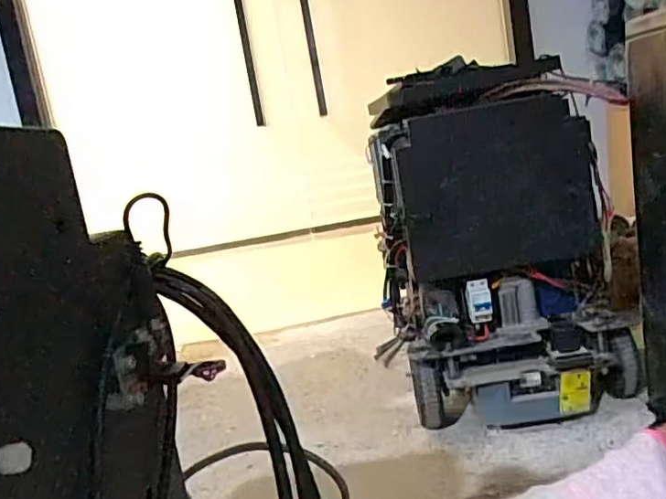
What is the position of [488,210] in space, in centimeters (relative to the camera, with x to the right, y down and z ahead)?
(29.9, -7.5, 117.9)

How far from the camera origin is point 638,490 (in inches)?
9.57

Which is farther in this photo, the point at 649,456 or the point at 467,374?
the point at 467,374

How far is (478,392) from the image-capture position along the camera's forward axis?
3.692ft

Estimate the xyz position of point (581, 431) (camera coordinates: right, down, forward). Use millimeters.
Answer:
(453, 333, 1112)

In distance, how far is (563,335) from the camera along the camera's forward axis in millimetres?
1139

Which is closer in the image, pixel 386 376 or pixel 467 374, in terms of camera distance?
pixel 467 374

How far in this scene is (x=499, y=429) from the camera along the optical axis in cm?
114.1

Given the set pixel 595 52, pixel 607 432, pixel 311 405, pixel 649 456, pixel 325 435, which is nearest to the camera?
pixel 649 456

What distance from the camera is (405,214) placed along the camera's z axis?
3.867ft

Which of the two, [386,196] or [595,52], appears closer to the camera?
[386,196]

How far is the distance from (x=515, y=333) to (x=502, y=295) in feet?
0.245

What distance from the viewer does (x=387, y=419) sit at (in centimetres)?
130.3

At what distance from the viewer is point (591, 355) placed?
43.75 inches

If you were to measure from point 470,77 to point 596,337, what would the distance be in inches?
21.87

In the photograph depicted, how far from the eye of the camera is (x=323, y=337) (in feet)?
6.503

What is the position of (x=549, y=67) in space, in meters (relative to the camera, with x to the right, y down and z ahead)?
(0.410, -0.345, 1.155)

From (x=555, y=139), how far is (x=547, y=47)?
117.4cm

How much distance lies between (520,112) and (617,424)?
600 millimetres

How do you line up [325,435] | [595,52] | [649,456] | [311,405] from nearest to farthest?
[649,456], [325,435], [311,405], [595,52]

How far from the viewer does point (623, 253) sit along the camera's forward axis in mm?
1699

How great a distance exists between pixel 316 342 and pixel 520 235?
91.2 cm

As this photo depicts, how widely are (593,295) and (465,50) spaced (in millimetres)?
1301
